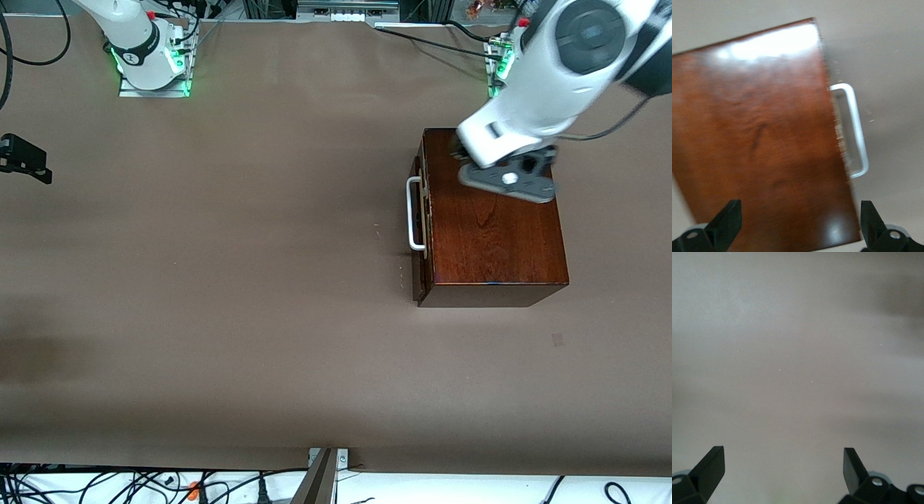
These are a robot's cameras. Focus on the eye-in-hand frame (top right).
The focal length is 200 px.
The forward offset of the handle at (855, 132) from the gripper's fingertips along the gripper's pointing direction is 339 millimetres.
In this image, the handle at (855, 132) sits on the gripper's right.
